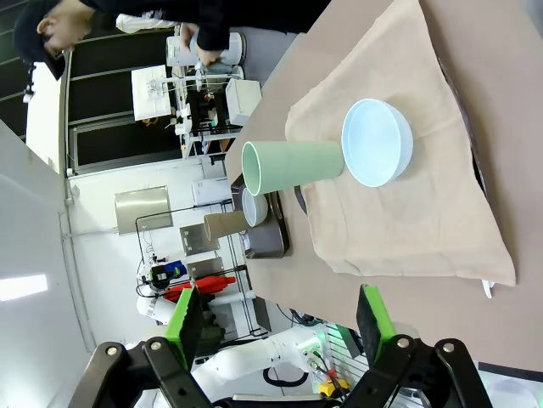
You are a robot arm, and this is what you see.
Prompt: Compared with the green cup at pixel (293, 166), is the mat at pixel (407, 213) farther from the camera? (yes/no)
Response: No

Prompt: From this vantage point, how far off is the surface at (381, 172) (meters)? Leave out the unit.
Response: 0.367

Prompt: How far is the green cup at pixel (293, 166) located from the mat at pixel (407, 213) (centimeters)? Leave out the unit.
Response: 18.3

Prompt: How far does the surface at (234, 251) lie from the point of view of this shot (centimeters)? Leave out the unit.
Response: 492.9

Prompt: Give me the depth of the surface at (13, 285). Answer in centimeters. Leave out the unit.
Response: 201.8

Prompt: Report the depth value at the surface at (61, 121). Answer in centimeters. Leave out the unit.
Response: 403.0

